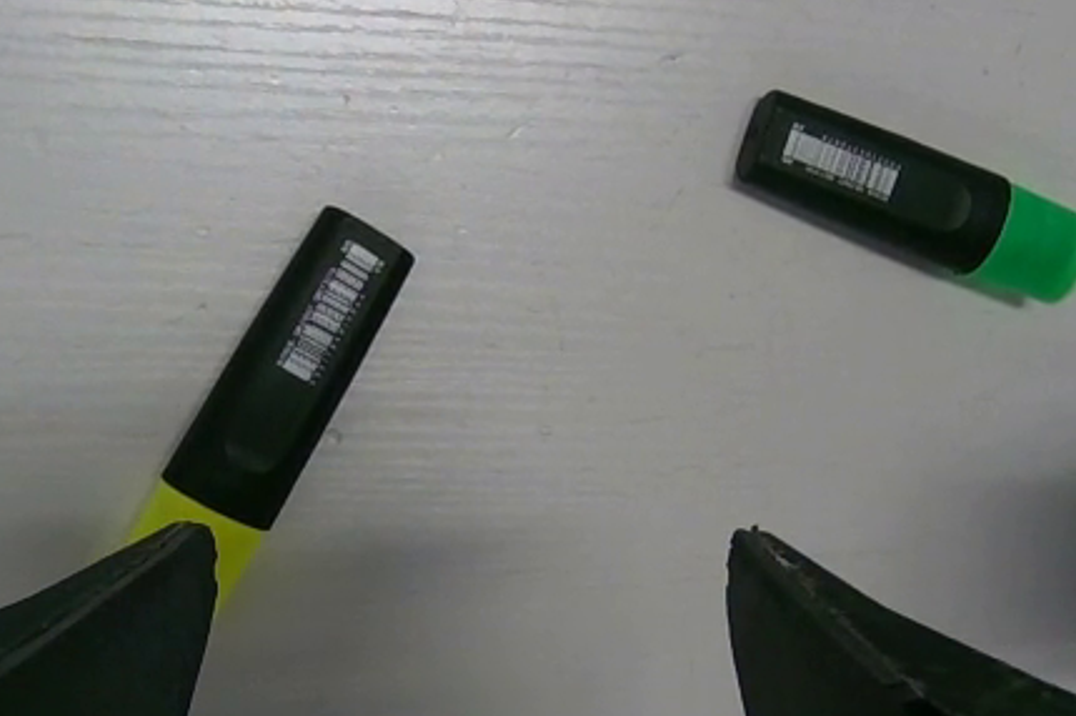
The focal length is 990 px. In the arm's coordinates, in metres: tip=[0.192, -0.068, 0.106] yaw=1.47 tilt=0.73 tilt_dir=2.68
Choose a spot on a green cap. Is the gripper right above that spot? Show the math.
Green cap: pixel (1047, 241)
Going straight down, the gripper lands at: (362, 424)
Offset right in the picture ≈ 0.184 m
Offset up in the picture ≈ 0.044 m
Picture right, in the arm's axes = (cos(yaw), sin(yaw)) = (cos(1.47), sin(1.47)) = (0.101, 0.995)
Picture up, in the arm's axes = (-sin(yaw), cos(yaw)) = (-0.995, 0.101)
Move = offset right * picture right + offset up * picture up = 0.184 * (0.101, 0.995) + 0.044 * (-0.995, 0.101) = (-0.025, 0.188) m
New position = tip + move = (0.192, -0.068) + (-0.025, 0.188) = (0.167, 0.120) m
Length of the move = sqrt((-0.025)^2 + 0.188^2) = 0.190 m
Lined up (within 0.02 m)? 0.190 >= 0.02, so no
